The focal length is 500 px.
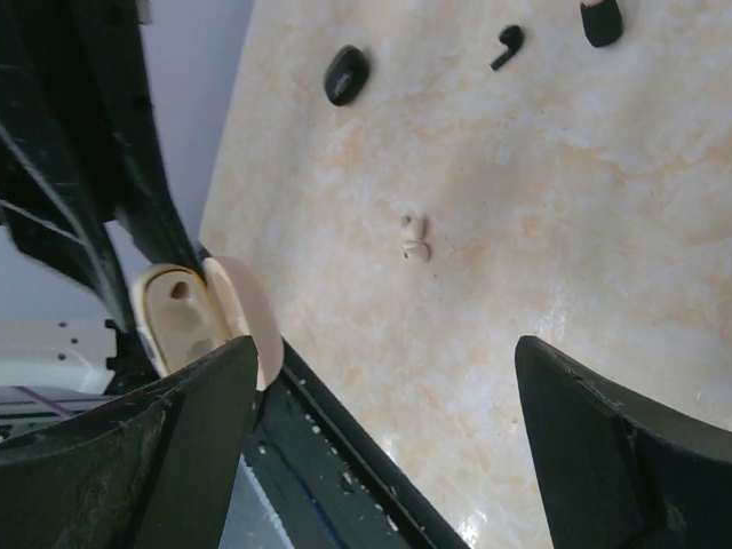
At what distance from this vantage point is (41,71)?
0.189m

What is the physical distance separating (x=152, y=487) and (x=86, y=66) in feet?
0.579

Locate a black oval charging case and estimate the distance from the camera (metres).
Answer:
[347, 74], 0.460 metres

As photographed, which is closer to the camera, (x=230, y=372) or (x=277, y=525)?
(x=230, y=372)

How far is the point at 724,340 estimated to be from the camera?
215mm

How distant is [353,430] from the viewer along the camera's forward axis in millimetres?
435

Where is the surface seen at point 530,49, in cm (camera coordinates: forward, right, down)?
(32.1, 10.9, -14.9)

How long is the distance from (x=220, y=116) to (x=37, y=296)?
0.389 m

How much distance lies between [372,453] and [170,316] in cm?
28.3

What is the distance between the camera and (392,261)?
0.411 m

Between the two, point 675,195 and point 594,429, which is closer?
point 594,429

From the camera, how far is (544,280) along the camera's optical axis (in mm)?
294

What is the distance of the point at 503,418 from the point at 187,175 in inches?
26.77

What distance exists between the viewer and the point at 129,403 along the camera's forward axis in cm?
9.6

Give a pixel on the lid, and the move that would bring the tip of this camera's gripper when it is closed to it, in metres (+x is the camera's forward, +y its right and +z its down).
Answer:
[247,310], offset (0.026, -0.047, -0.009)

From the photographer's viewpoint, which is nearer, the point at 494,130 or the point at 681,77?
the point at 681,77

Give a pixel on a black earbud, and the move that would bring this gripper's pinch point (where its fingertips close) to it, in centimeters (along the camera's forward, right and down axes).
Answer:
(512,41), offset (17.5, 9.2, -17.7)

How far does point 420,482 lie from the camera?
0.361 meters

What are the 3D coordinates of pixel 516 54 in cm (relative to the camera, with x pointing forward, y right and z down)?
(32.9, 10.2, -15.0)

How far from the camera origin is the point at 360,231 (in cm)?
45.1
